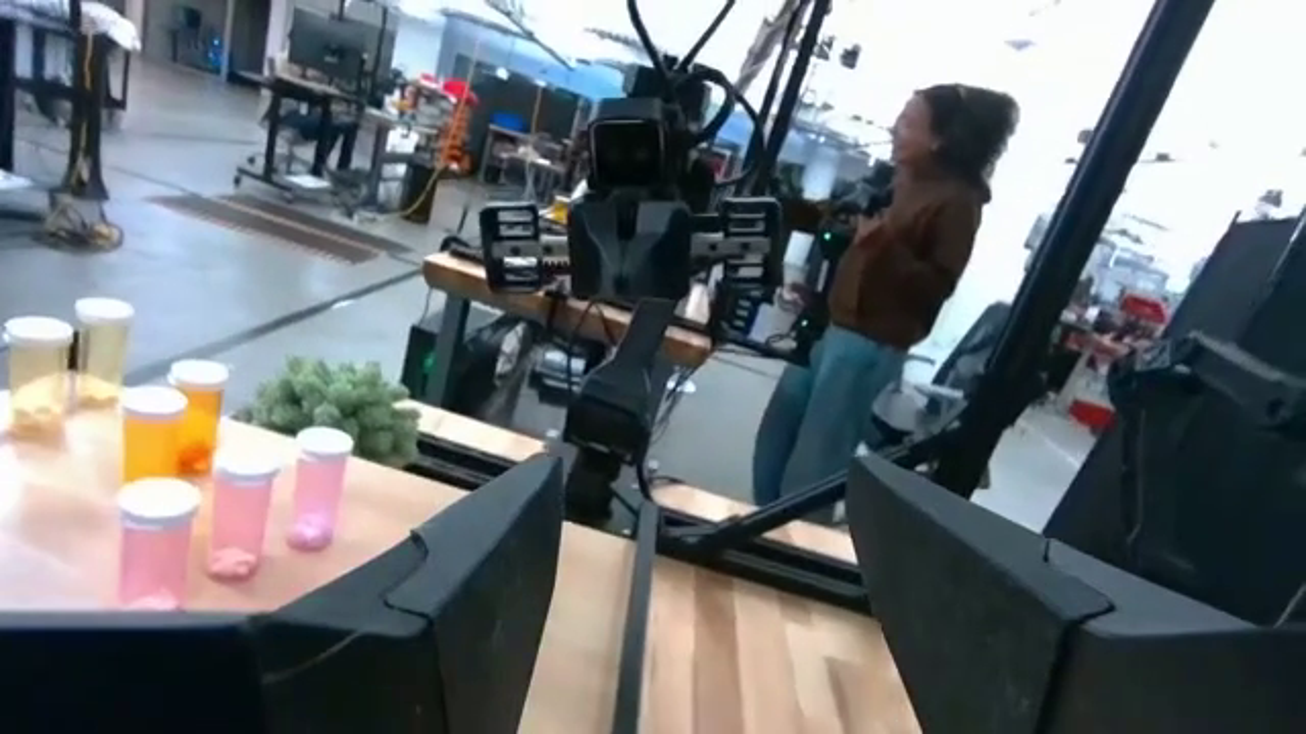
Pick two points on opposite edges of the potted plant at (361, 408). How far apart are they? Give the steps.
Physical size ≈ 12.6 cm
Endpoints: (271, 381), (417, 425)
Size in the image = √((417 - 271)² + (425 - 381)²) = 152 px
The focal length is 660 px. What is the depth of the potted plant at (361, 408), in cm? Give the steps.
Distance from the camera = focal length · physical size / size in the image = 660 · 12.6 / 152 = 54.7 cm
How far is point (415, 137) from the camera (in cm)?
516.5
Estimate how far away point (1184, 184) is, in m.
4.21
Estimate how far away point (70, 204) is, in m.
3.19
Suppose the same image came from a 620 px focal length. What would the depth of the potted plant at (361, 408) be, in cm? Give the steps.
Distance from the camera = focal length · physical size / size in the image = 620 · 12.6 / 152 = 51.4 cm
